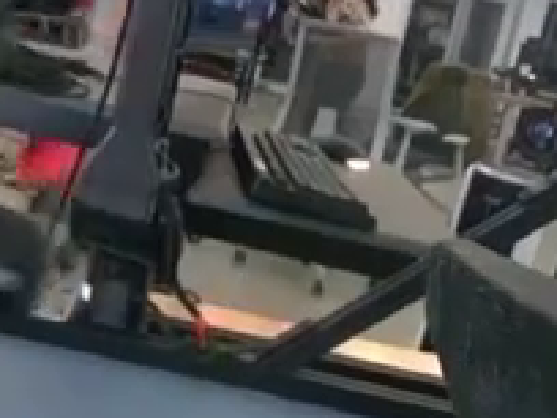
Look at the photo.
**From where the camera sits, does the point at <6, 86> lie nearer than the point at <506, 299>? True or false?**
False

**Work out how far the point at <509, 214> is from the camera's viewpoint. I need it in cm.**
Somewhere near 75.4 cm.

**Find out if the point at <187, 53> is farther than 200 cm from the camera
True or false?**
False

**How much is the distance from the point at <187, 53> to the point at <509, 299>, in cm?**
Around 63.1 cm.

**How far is the point at <509, 299> from where the picture was taken, in cm?**
I'd estimate 9.5 cm.

**What's the camera depth reading for the point at <473, 367>, in cm?**
Approximately 10.2 cm.

